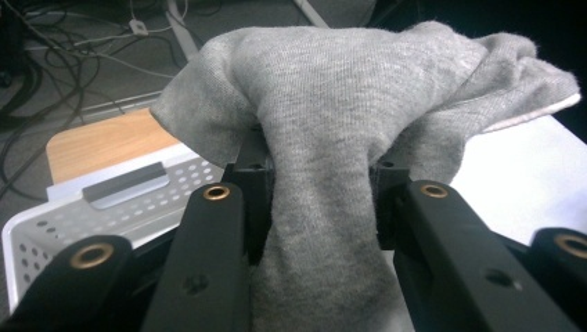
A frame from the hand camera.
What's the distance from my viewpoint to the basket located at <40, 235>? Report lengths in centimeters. 29.2 cm
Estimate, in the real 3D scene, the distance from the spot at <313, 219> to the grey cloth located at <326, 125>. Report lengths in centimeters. 2.6 cm
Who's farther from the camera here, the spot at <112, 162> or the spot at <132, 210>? the spot at <112, 162>
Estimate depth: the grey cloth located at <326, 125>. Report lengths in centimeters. 8.3 cm
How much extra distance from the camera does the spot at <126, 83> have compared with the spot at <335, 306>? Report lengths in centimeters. 125.2 cm
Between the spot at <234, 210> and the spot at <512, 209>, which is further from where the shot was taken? the spot at <512, 209>
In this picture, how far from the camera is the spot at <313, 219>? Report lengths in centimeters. 8.0 cm
